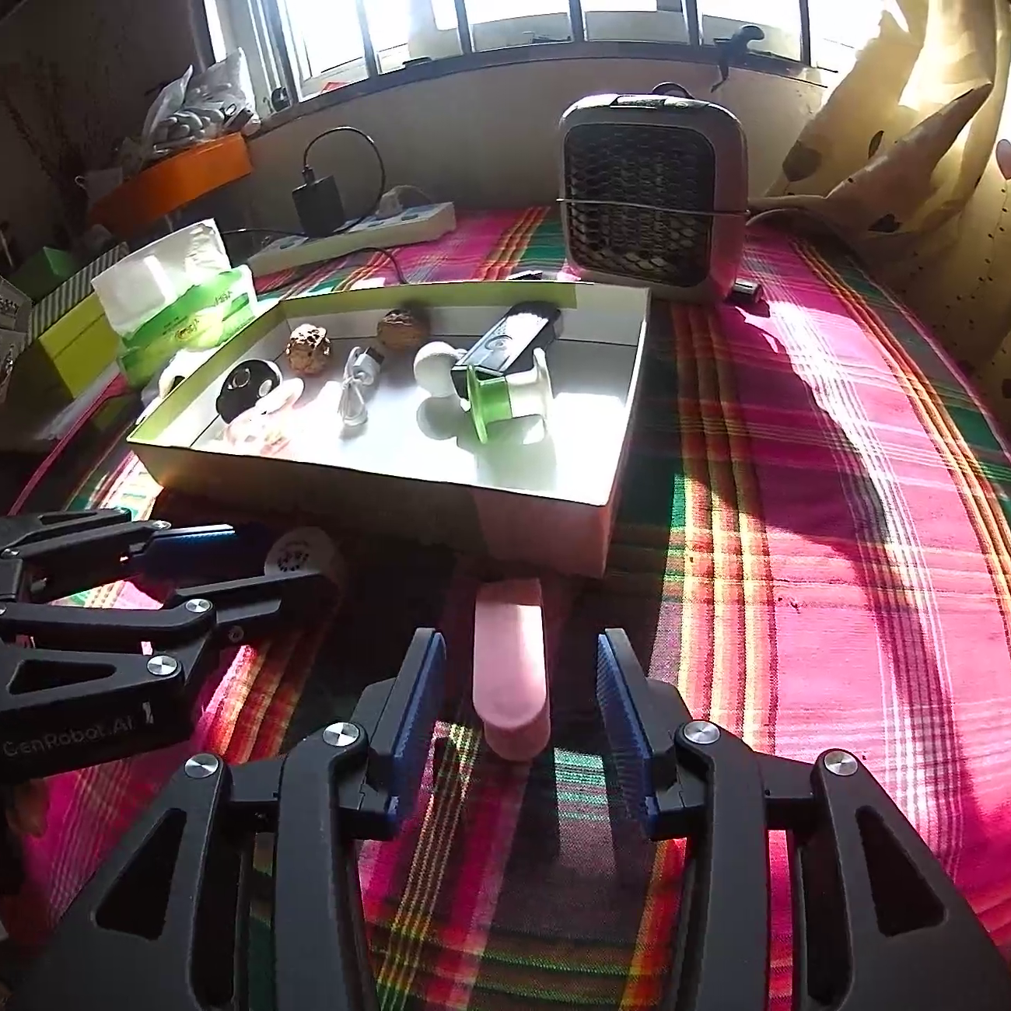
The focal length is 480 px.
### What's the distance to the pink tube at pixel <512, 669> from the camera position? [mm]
approximately 106mm

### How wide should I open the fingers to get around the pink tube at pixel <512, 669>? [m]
approximately 0.017m

